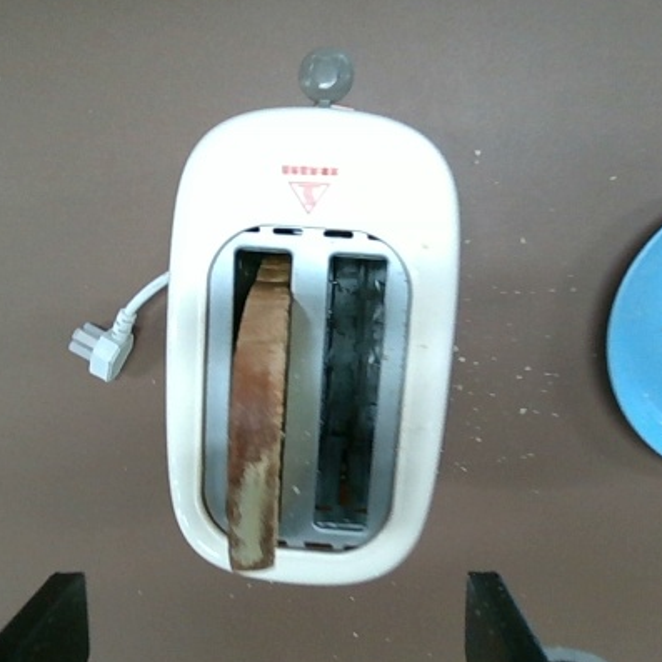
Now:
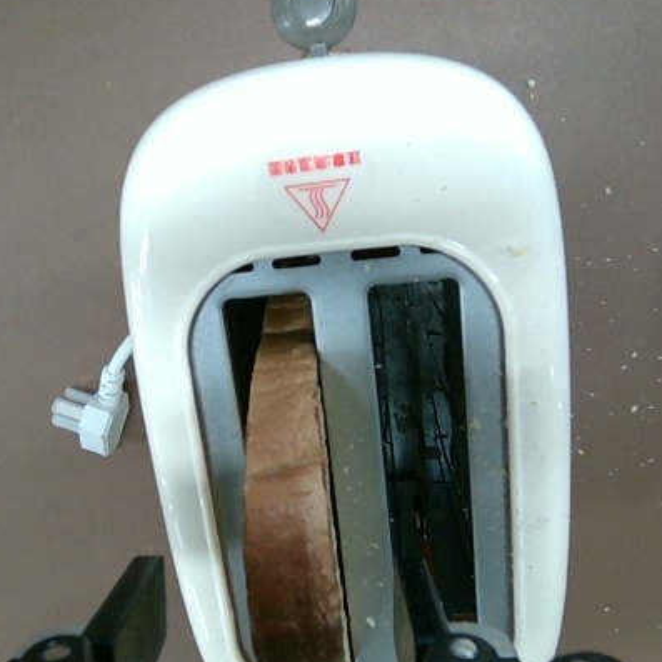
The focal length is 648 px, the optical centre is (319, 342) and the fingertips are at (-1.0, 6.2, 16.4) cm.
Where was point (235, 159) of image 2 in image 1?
[261, 159]
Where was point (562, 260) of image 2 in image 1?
[456, 258]
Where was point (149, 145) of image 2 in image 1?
[206, 142]
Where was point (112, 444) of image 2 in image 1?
[113, 373]
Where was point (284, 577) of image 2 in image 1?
[253, 391]
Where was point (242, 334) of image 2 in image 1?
[243, 278]
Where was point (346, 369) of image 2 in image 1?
[307, 306]
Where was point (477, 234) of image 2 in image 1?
[404, 232]
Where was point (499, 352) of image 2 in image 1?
[406, 310]
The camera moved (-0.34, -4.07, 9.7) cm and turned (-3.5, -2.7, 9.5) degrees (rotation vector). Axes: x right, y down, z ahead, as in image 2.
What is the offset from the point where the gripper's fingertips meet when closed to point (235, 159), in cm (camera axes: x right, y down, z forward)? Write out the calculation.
Match in image 1: (261, 159)
Lens distortion: small
Corrected for the turn = (261, 159) rotated by (3.5, 2.7, -9.5) degrees = (258, 126)
Parallax in y = 126 - 159 = -33 px
Pixels from centre = 126 - 342 = -216 px
Depth = (focal length * move down - pixels from centre * move ahead) / parallax = (648 * (-4.07) - (-216) * 9.7) / (-33) = (-2637.36 - (-2095.2)) / (-33) = -542.16 / (-33) = 16.4 cm
Right of the camera = (x - centre x) * depth / focal length = (235 - 319) * 16.4 / 648 = -2.1 cm
Down from the camera = (y - centre y) * depth / focal length = (159 - 342) * 16.4 / 648 = -4.6 cm
From the fingertips = (right, down, depth) - fingertips = (-2.1, -4.6, 16.4) - (-1.0, 6.2, 16.4) = (-1.1, -10.8, 0.0) cm
Would closing now pinch that exact spot? no
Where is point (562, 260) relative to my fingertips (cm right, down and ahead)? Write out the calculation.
Match in image 1: (456, 258)
Lens distortion: small
Corrected for the turn = (456, 258) rotated by (3.5, 2.7, -9.5) degrees = (470, 192)
Parallax in x = 470 - 562 = -92 px
Pixels from centre = 470 - 319 = 151 px
Depth = (focal length * move right - pixels from centre * move ahead) / parallax = (648 * (-0.34) - 151 * 9.7) / (-92) = (-220.32 - 1464.7) / (-92) = -1685.02 / (-92) = 18.3 cm
Right of the camera = (x - centre x) * depth / focal length = (562 - 319) * 18.3 / 648 = 6.9 cm
Down from the camera = (y - centre y) * depth / focal length = (260 - 342) * 18.3 / 648 = -2.3 cm
From the fingertips = (right, down, depth) - fingertips = (6.9, -2.3, 18.3) - (-1.0, 6.2, 16.4) = (7.9, -8.5, 1.9) cm
Would closing now pinch that exact spot? no
